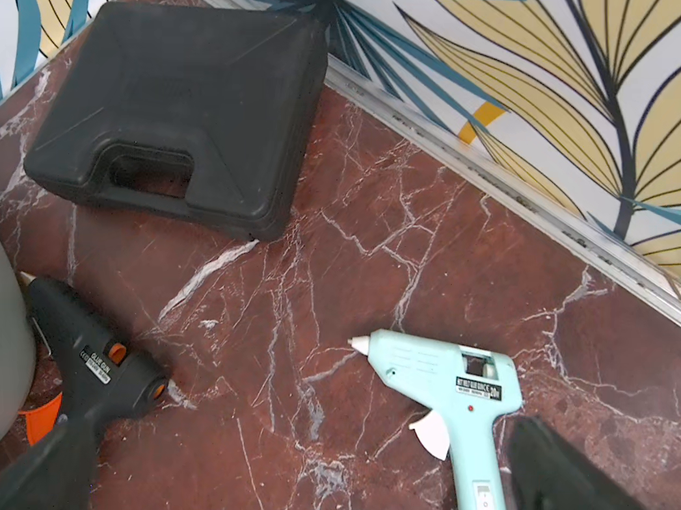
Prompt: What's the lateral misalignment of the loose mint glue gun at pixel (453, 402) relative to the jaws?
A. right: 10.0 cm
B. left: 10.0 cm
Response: A

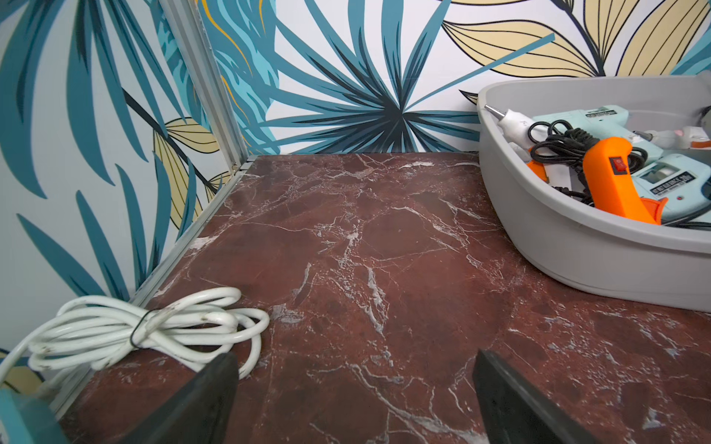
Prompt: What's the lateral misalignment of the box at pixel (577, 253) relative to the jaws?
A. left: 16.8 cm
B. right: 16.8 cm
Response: B

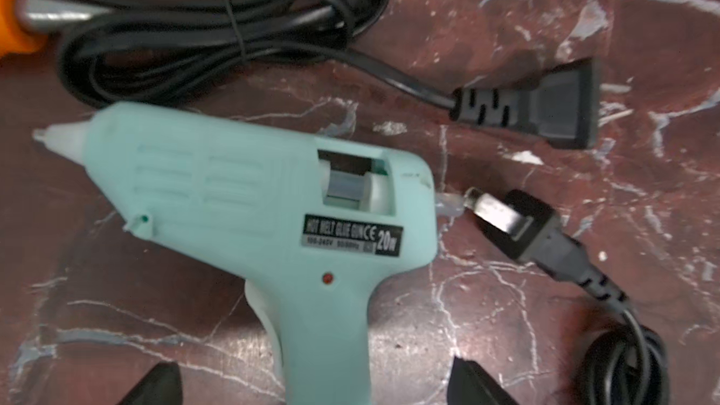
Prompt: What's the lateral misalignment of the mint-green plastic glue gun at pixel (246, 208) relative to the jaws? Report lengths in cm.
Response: Left: 1.8 cm

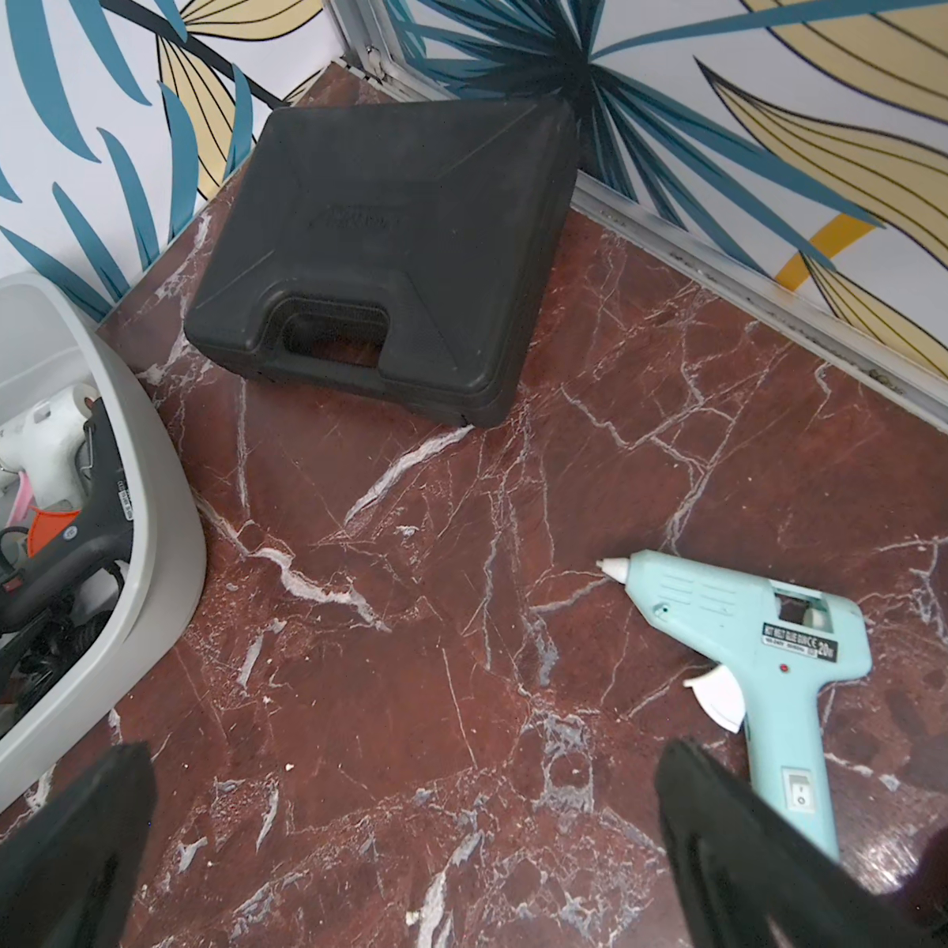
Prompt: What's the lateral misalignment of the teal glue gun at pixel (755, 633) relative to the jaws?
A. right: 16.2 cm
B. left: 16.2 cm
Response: A

